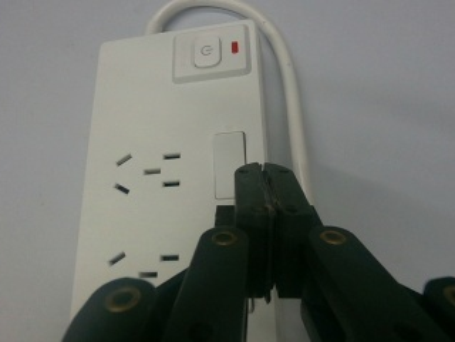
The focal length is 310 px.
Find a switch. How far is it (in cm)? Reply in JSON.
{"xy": [206, 56], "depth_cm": 14.7}
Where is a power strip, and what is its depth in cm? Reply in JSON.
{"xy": [177, 130], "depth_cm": 14.1}
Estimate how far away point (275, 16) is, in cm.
18.0
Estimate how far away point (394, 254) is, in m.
0.13
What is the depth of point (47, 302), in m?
0.15
